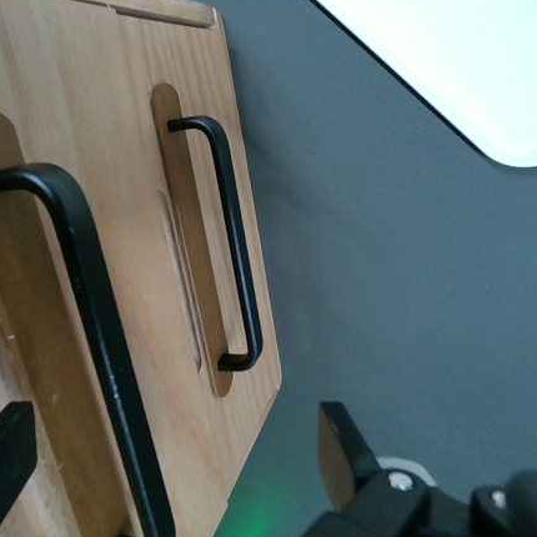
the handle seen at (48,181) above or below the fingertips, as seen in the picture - above
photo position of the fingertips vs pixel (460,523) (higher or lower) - higher
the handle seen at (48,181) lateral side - left
